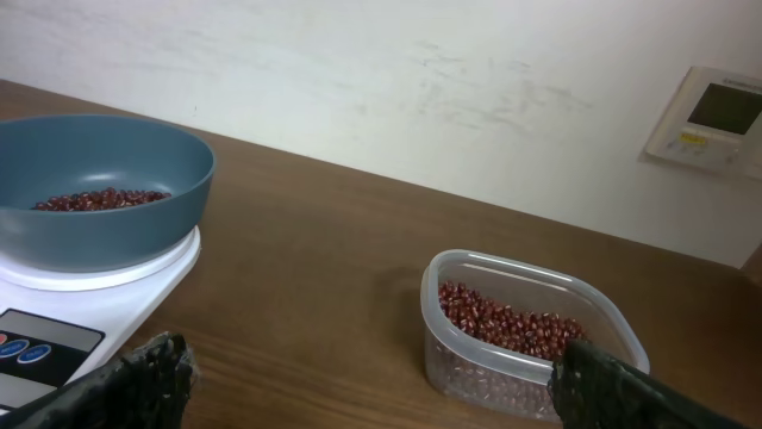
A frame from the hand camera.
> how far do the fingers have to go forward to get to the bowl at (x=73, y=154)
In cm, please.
Moving straight along its axis, the tool tip reaches the level of the bowl at (x=73, y=154) after 25.8 cm.
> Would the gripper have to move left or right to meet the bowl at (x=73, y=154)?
To reach the bowl at (x=73, y=154), the hand has to go left.
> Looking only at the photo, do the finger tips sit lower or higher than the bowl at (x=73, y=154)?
The finger tips are lower in the photo.
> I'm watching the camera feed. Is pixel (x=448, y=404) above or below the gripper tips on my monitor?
In the photo, pixel (x=448, y=404) is below the gripper tips.
